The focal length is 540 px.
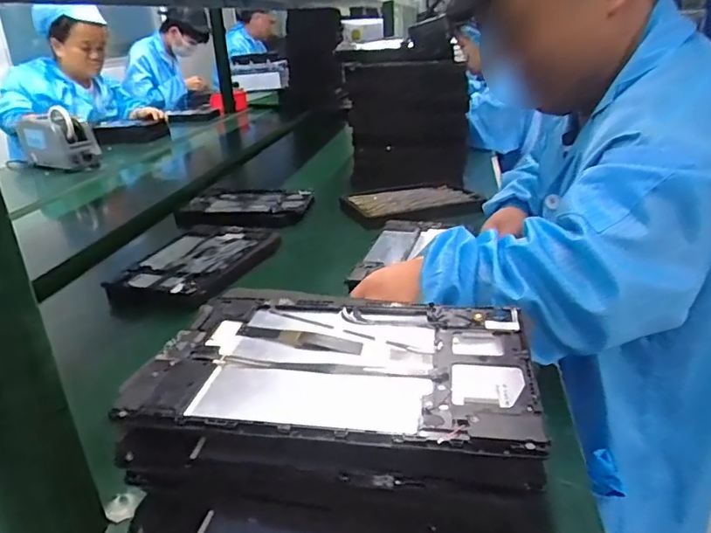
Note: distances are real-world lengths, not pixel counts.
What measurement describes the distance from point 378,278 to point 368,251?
259mm

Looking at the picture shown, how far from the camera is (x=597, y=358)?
1.874 ft

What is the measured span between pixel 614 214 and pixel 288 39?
244.0 cm

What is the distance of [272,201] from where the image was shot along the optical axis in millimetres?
1060

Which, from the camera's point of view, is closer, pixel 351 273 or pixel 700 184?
pixel 700 184

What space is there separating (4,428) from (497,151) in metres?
1.335

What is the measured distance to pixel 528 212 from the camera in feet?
2.505

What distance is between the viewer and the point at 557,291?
18.59 inches

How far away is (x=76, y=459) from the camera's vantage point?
0.360 metres

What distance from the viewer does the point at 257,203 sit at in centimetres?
105.5

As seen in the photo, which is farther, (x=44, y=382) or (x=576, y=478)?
(x=576, y=478)

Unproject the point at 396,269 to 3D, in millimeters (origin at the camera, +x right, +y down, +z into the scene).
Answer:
(41, 3, 527)

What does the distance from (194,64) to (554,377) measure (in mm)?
2436

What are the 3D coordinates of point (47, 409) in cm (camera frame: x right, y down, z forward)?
(-18.7, 8.7, 32.6)

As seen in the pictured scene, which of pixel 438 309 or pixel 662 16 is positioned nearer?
pixel 438 309

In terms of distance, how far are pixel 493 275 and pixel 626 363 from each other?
23.3 centimetres

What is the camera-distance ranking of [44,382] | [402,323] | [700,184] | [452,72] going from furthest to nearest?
1. [452,72]
2. [700,184]
3. [402,323]
4. [44,382]

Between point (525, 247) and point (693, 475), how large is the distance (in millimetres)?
400

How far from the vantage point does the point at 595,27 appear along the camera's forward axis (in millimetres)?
566

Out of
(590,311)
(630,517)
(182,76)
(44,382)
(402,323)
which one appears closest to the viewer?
(44,382)

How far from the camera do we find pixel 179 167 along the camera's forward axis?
8.935 feet

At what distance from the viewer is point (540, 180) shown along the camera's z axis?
2.525 ft

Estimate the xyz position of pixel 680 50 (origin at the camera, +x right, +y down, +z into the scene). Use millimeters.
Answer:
(318, -211, 523)
